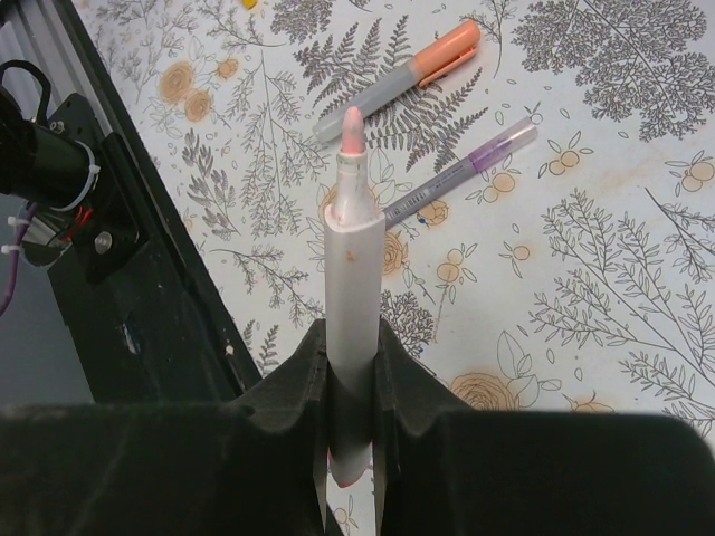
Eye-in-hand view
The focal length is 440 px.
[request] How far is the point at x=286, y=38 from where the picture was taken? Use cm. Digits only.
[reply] 33.8
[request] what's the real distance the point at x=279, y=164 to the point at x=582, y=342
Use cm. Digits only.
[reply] 22.7
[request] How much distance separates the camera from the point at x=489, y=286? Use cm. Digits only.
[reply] 24.5
